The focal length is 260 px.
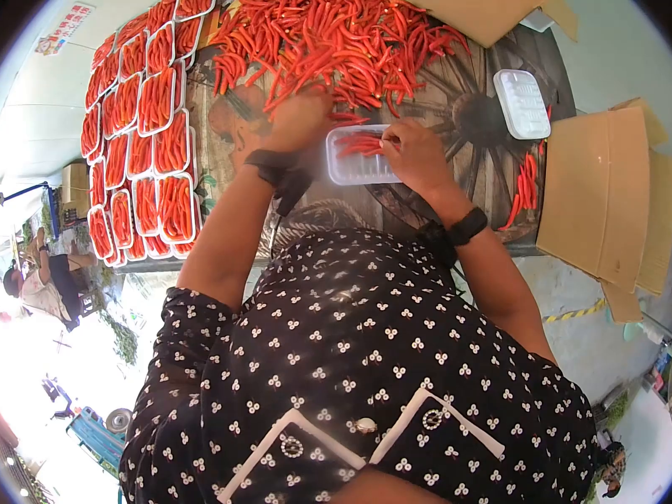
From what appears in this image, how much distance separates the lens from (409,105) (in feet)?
1.23

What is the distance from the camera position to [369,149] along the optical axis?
0.40 metres

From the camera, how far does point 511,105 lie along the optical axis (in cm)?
31.8

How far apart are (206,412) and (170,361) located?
0.07 meters

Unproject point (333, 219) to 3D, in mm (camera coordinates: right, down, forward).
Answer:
(-4, -56, 439)

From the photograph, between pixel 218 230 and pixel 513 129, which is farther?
pixel 513 129

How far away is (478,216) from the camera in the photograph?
0.30 m

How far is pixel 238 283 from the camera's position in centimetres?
26.8

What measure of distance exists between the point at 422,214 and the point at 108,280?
208.4 cm

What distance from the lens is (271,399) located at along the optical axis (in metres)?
0.13

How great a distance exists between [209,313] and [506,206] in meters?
0.49

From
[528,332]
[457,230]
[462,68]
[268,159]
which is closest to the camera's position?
[528,332]

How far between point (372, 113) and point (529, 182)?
12.45 inches

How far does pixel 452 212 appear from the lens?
299 millimetres

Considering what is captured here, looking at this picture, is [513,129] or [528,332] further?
[513,129]

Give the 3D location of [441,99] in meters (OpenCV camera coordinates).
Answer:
(0.178, -0.265, 0.361)

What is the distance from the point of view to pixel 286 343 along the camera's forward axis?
15.6 cm

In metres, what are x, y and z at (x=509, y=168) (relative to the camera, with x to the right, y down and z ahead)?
(0.316, -0.159, 0.380)

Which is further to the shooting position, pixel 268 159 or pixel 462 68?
pixel 462 68

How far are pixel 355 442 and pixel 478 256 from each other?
251 mm

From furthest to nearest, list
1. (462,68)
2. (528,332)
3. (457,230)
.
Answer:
(462,68), (457,230), (528,332)

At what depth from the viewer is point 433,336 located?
155mm

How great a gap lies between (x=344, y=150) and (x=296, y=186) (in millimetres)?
116
